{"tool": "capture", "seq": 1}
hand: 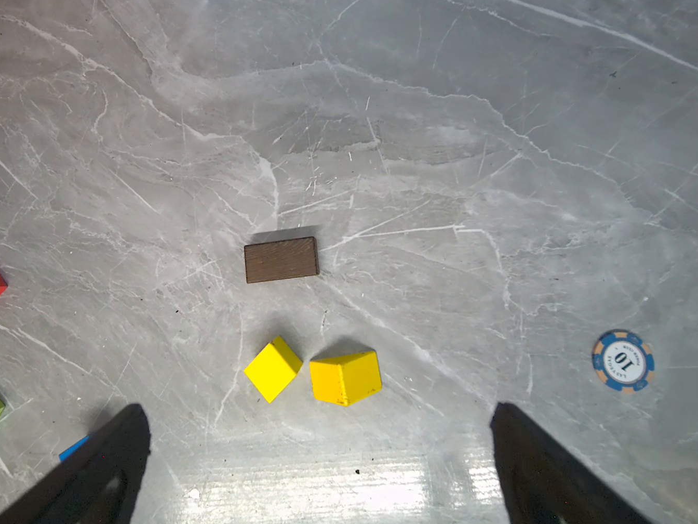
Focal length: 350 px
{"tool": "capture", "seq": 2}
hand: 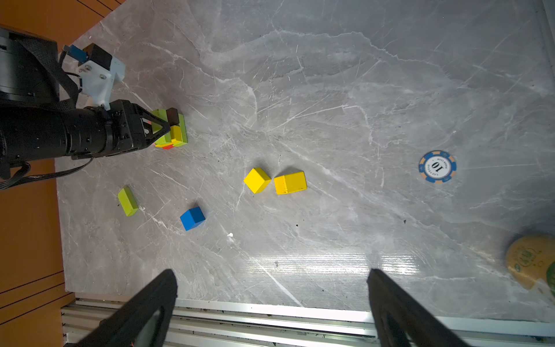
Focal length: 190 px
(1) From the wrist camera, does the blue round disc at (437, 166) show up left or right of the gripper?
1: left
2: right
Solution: 2
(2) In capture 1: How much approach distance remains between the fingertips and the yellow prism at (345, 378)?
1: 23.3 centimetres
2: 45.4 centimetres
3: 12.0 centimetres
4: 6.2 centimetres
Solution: 3
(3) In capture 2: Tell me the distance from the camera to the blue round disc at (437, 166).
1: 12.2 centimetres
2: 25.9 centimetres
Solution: 2
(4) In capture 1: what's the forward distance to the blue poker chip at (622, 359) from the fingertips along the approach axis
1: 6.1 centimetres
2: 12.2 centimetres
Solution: 2
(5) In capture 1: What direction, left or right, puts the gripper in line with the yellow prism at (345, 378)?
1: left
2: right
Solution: 2
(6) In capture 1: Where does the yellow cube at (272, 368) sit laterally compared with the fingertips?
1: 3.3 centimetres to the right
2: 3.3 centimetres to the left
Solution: 2
